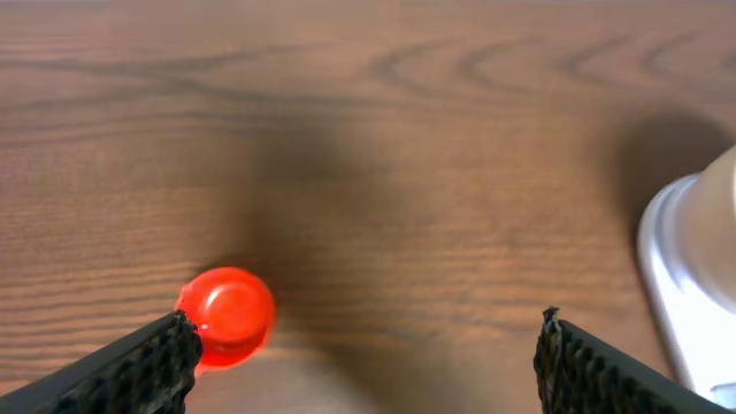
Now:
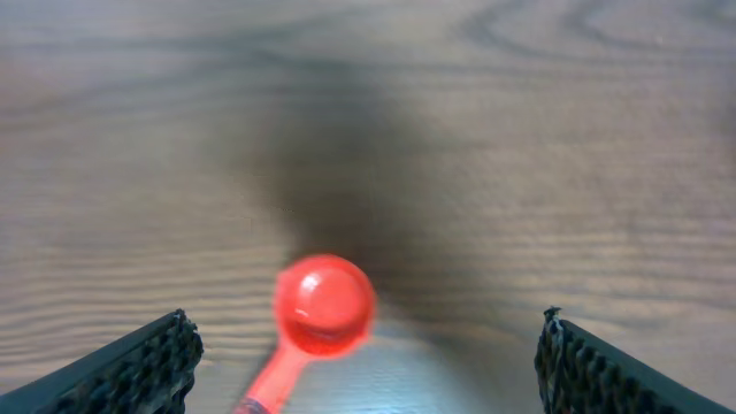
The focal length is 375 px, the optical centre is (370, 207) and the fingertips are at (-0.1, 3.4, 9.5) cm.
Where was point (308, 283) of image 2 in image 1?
[212, 296]
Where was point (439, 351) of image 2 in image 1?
[336, 360]
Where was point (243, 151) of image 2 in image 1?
[155, 170]
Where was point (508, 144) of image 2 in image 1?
[408, 169]
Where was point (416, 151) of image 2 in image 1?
[324, 173]
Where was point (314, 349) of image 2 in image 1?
[211, 360]
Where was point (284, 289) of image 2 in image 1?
[187, 303]
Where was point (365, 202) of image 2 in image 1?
[273, 220]
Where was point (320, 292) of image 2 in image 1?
[223, 306]
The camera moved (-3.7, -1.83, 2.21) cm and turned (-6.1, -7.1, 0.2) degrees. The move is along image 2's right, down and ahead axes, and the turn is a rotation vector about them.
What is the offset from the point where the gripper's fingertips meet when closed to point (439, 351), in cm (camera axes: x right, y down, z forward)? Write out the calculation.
In image 1: (336, 360)
Lens distortion: small
With the camera's turn undone = (336, 360) rotated by (6.1, 7.1, -0.2) degrees = (383, 315)
Parallax in x = 383 - 439 = -56 px
Pixels from centre = 383 - 370 = 13 px
Depth = (focal length · move right - pixels from centre · move ahead) / parallax = (375 · (-3.7) - 13 · 2.21) / (-56) = (-1387.5 - 28.73) / (-56) = -1416.23 / (-56) = 25.3 cm
Right of the camera = (x - centre x) · depth / focal length = (439 - 370) · 25.3 / 375 = 4.7 cm
Down from the camera = (y - centre y) · depth / focal length = (351 - 207) · 25.3 / 375 = 9.7 cm
Offset = (right, down, depth) - fingertips = (4.7, 9.7, 25.3) - (-0.1, 3.4, 9.5) = (4.8, 6.3, 15.8) cm
Would closing now pinch that exact spot? no
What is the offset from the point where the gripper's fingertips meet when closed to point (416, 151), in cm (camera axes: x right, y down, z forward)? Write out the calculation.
In image 1: (324, 173)
Lens distortion: small
With the camera's turn undone = (324, 173) rotated by (6.1, 7.1, -0.2) degrees = (370, 133)
Parallax in x = 370 - 416 = -46 px
Pixels from centre = 370 - 370 = 0 px
Depth = (focal length · move right - pixels from centre · move ahead) / parallax = (375 · (-3.7) - 0 · 2.21) / (-46) = (-1387.5 - 0) / (-46) = -1387.5 / (-46) = 30.2 cm
Right of the camera = (x - centre x) · depth / focal length = (416 - 370) · 30.2 / 375 = 3.7 cm
Down from the camera = (y - centre y) · depth / focal length = (151 - 207) · 30.2 / 375 = -4.5 cm
Offset = (right, down, depth) - fingertips = (3.7, -4.5, 30.2) - (-0.1, 3.4, 9.5) = (3.8, -7.9, 20.7) cm
Would closing now pinch that exact spot? no
